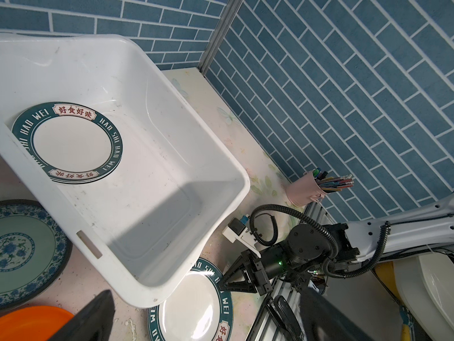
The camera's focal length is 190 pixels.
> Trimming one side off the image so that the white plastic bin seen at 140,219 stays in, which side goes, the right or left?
right
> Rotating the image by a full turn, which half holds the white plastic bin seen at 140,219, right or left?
left
